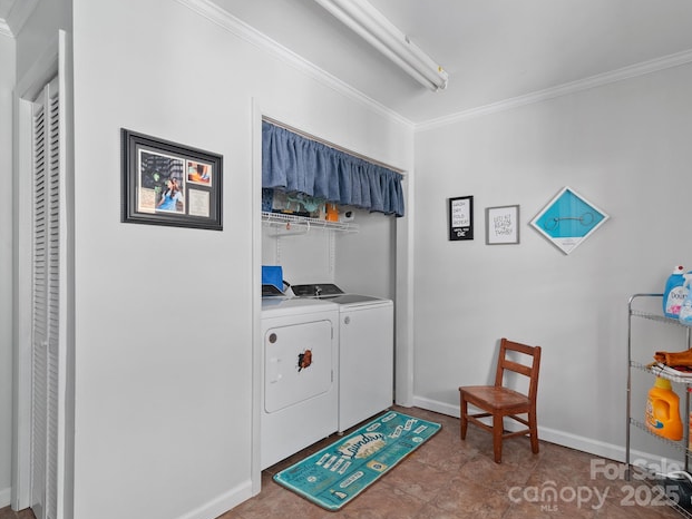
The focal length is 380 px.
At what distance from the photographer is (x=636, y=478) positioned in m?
2.31

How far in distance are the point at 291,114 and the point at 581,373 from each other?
2601 mm

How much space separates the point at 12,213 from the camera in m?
2.07

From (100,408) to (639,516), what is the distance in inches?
104

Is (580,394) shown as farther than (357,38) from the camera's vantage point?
Yes

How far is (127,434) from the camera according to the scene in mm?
1633

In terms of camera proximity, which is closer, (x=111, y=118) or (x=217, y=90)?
(x=111, y=118)

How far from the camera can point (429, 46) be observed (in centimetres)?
222

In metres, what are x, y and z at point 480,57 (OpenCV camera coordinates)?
(0.83, -1.24, 2.32)

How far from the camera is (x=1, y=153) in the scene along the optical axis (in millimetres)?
2042

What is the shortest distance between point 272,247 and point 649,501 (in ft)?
9.76

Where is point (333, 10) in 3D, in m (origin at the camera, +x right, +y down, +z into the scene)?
(-0.06, -1.15, 1.75)

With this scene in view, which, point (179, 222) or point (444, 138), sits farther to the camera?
point (444, 138)

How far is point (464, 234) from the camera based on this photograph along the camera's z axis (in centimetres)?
315

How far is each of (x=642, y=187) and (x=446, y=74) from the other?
1450 mm

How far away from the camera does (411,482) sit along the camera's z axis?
7.40ft

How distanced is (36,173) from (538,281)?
319cm

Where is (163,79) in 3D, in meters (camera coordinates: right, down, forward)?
(-0.83, -0.82, 1.73)

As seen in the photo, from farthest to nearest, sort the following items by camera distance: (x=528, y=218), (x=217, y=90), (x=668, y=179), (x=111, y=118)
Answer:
(x=528, y=218) > (x=668, y=179) > (x=217, y=90) > (x=111, y=118)

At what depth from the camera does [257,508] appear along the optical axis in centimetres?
203

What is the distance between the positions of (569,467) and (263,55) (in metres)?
3.15

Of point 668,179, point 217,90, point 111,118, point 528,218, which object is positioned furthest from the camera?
point 528,218

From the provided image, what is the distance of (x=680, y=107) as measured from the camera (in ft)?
7.52
